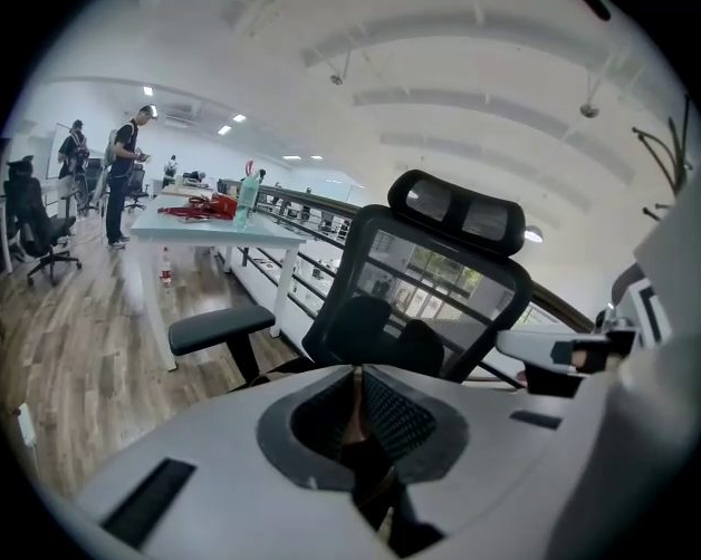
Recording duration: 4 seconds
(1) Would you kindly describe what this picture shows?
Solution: A fisheye view of a bright indoor workspace with a black mesh office chair beside a railing, a table holding a red item and a bottle, people standing in the background, and part of a pale gripper device in the foreground.
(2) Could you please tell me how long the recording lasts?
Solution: 4 seconds
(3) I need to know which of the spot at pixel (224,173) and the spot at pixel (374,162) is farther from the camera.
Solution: The spot at pixel (374,162)
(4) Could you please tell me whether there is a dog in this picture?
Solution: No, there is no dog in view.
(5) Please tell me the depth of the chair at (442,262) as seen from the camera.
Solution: 0.390 m
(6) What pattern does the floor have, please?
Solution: Wood-grain planks
